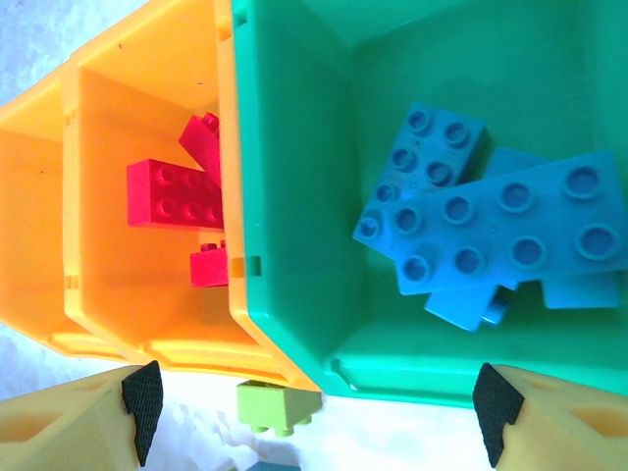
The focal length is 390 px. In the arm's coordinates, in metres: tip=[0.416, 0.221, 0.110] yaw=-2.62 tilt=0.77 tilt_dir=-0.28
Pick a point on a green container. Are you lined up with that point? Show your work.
Green container: at (294, 147)
Spot straight below the gripper: (404, 345)
Offset right in the image: about -0.032 m
Offset up in the image: about 0.074 m
Image right, in the arm's axes = (cos(yaw), sin(yaw)) = (cos(-2.62), sin(-2.62)) = (-0.867, -0.498)
Image up, in the arm's axes = (-sin(yaw), cos(yaw)) = (0.498, -0.867)
Move = offset right * image right + offset up * image up = -0.032 * (-0.867, -0.498) + 0.074 * (0.498, -0.867) = (0.065, -0.048) m
New position = tip + move = (0.416, 0.221) + (0.065, -0.048) = (0.481, 0.173) m
Length of the move = sqrt(0.065^2 + (-0.048)^2) = 0.081 m
Lined up (within 0.02 m)? 0.081 >= 0.02, so no
